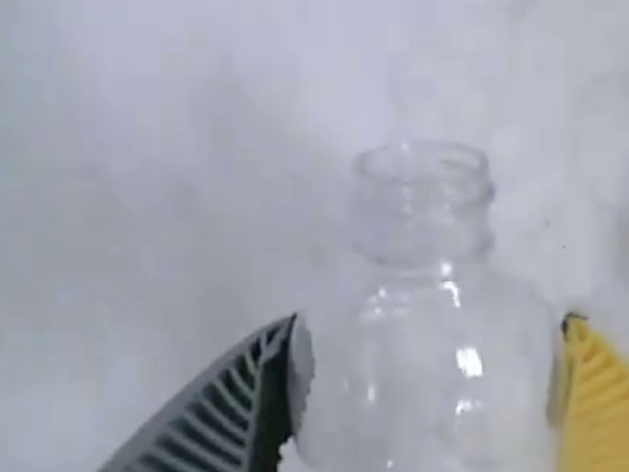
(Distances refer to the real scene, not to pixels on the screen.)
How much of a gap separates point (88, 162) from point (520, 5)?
0.112 metres

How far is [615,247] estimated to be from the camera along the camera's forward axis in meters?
0.163

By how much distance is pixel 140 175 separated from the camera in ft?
0.597

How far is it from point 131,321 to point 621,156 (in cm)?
12.5

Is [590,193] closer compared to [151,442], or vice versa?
[151,442]

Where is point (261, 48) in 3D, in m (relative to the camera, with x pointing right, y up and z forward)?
(-0.013, 0.046, 0.177)

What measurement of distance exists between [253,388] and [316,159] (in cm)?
7.6

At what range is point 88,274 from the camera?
0.184 meters

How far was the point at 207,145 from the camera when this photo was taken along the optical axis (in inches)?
7.06

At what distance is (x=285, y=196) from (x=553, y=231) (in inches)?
2.56

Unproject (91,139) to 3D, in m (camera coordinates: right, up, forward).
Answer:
(-0.055, 0.024, 0.184)

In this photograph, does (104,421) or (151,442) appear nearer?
(151,442)

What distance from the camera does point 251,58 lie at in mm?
177

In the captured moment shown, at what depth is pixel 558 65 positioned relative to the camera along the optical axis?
0.165m

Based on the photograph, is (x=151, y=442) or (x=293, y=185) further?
(x=293, y=185)

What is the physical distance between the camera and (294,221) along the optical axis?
6.91 inches

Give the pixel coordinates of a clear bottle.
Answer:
(423, 247)

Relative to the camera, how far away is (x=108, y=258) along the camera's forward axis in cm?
18.3
